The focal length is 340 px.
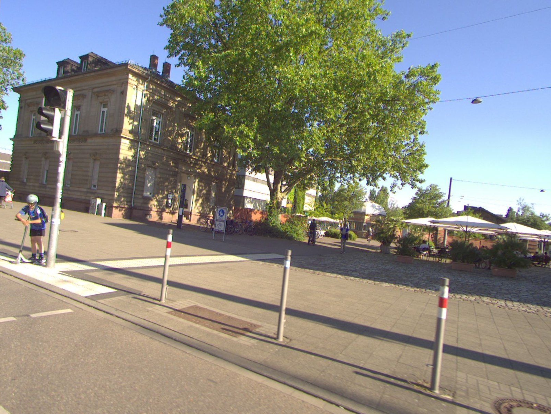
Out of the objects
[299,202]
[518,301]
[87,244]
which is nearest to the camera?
[518,301]

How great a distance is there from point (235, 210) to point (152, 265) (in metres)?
25.7

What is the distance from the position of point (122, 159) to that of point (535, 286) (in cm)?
2271

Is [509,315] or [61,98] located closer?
[61,98]

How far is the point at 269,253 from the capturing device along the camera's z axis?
15.2m

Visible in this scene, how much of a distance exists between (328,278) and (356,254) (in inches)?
487

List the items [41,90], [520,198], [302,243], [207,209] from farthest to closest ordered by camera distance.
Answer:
[520,198], [207,209], [302,243], [41,90]

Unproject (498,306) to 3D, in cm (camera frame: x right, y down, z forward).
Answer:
(525, 226, 824)

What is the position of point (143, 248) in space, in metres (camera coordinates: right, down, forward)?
(-4.46, 1.35, 11.26)

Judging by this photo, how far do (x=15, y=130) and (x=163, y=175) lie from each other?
53.7 ft

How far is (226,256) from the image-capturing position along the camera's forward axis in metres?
12.2

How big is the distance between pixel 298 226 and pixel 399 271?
1589 cm

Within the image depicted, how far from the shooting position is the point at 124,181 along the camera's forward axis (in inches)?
886

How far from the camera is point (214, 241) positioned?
16867 millimetres

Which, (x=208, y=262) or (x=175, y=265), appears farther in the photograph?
(x=208, y=262)

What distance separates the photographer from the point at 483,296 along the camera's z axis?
9241mm

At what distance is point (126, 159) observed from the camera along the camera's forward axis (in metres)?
22.6

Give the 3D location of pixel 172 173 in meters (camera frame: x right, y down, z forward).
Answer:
(-8.02, -2.47, 26.10)

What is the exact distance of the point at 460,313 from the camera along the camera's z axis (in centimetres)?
700

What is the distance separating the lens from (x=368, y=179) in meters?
30.8

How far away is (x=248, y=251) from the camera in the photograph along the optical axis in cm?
1478

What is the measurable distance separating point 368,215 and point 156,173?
31283 millimetres

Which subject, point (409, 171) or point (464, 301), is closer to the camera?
point (464, 301)
